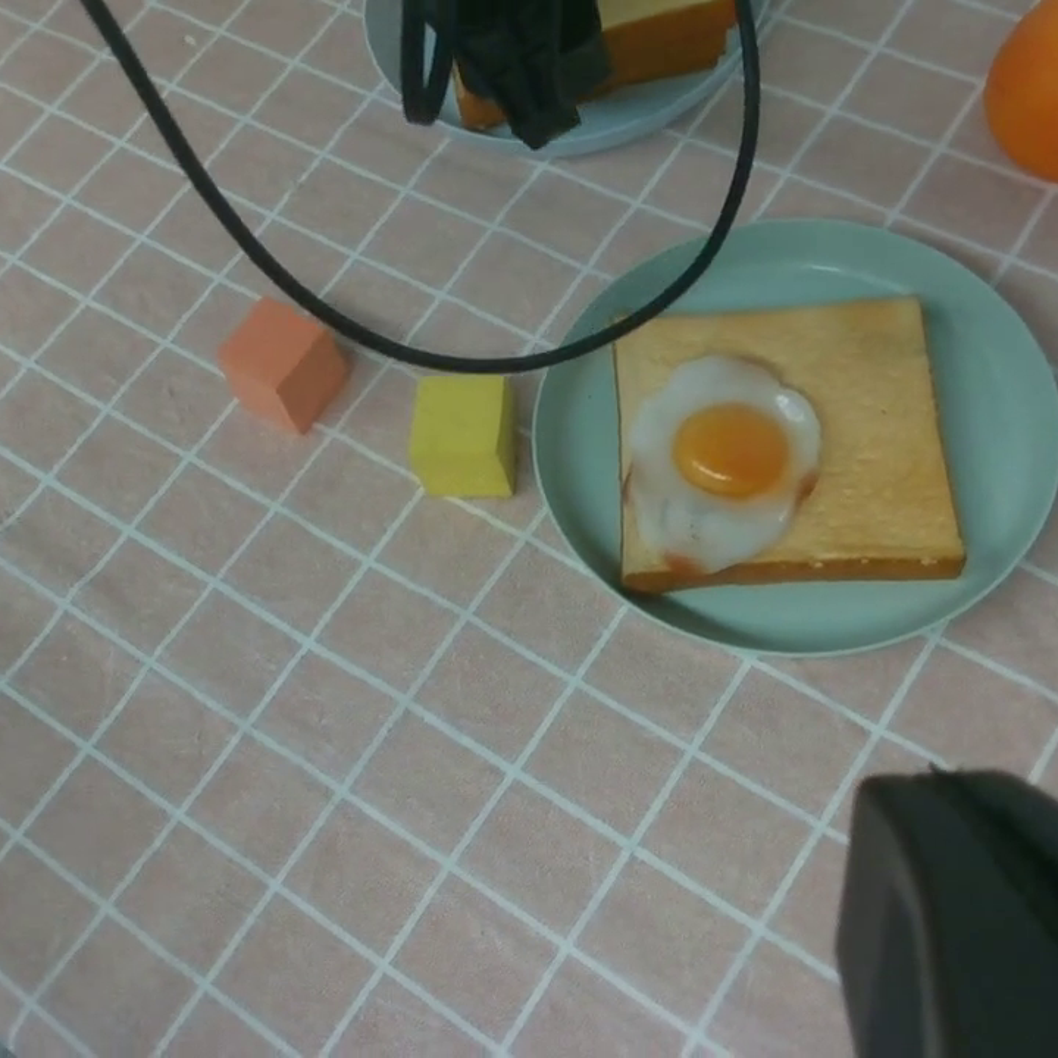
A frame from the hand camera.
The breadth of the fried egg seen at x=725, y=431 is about seventy-two millimetres.
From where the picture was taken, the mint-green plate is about five hundred thirty-eight millimetres away.
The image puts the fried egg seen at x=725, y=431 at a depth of four hundred eighty-two millimetres.
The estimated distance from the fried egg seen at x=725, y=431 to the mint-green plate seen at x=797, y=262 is one hundred one millimetres.
